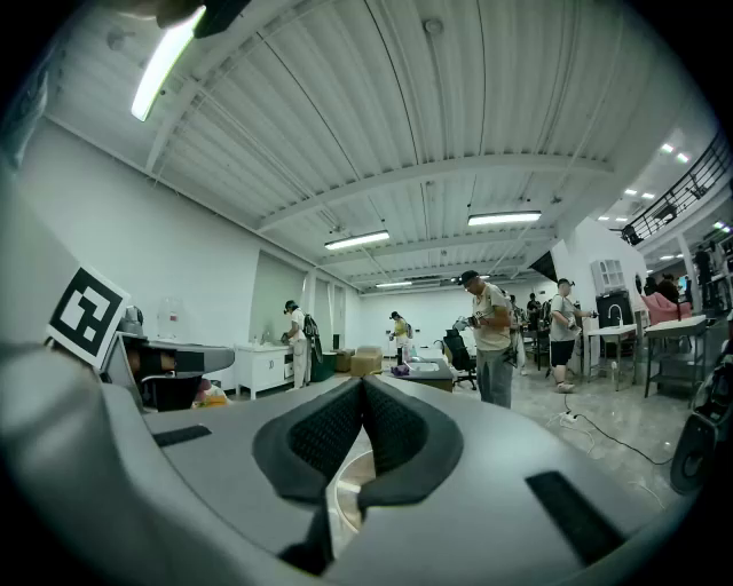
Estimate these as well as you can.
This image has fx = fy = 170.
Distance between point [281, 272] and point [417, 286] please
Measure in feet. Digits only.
12.6

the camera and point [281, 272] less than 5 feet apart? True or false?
false

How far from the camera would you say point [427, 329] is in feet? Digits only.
16.4

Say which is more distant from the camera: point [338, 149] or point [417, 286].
point [417, 286]

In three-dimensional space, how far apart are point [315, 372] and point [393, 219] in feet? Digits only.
10.6

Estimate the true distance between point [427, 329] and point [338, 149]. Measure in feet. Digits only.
16.2

